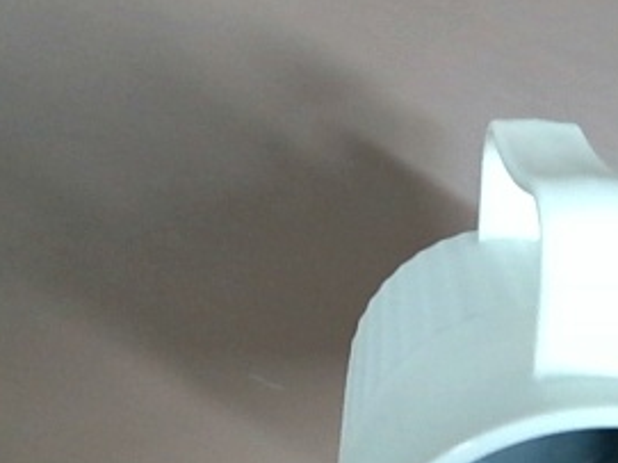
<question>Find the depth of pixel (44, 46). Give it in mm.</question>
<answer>297 mm.</answer>
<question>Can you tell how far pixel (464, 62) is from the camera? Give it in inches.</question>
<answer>11.3 in.</answer>
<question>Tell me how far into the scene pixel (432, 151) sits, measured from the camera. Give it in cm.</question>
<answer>29.2 cm.</answer>
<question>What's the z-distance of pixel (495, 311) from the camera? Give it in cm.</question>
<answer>14.2 cm.</answer>
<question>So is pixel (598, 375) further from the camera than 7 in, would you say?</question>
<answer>Nope.</answer>
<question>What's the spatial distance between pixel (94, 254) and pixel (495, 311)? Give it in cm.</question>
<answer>19.1 cm.</answer>
